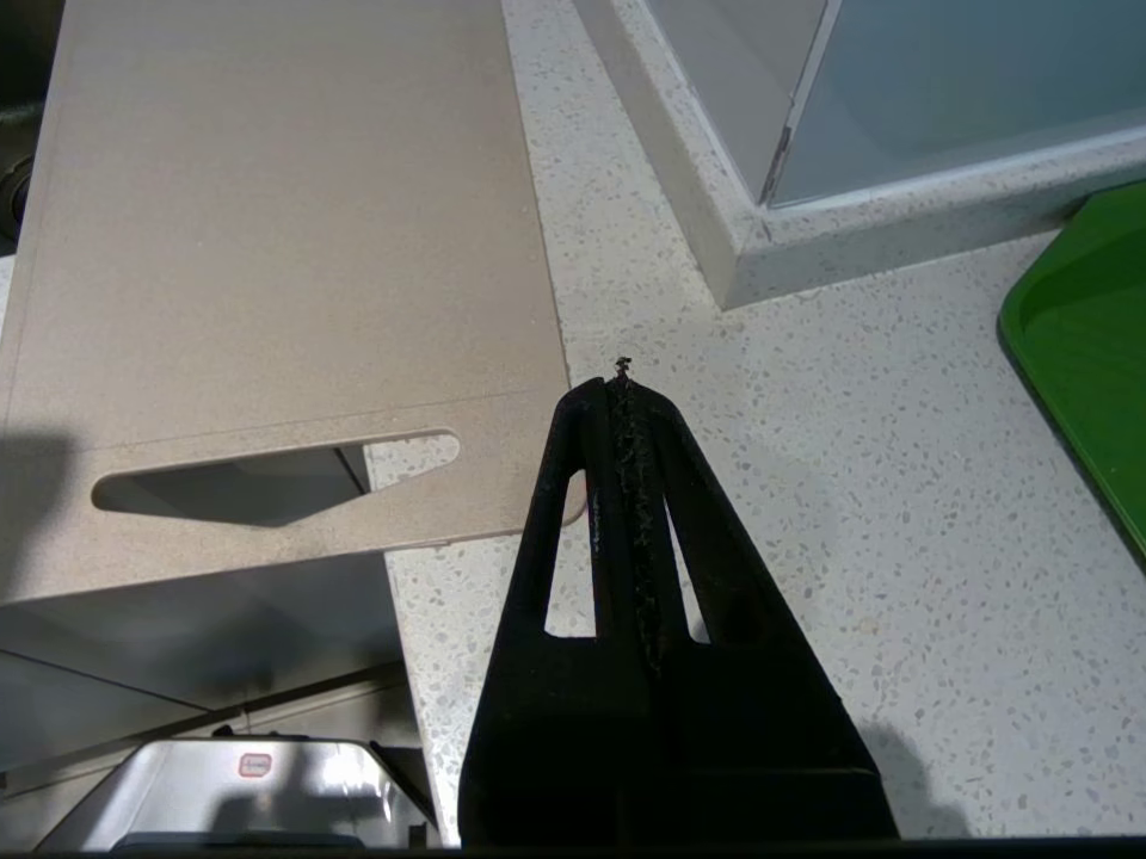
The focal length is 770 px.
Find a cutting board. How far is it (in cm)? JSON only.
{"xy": [281, 296], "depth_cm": 35.2}
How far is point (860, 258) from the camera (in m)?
0.340
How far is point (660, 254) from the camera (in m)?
0.362
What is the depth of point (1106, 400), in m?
0.326
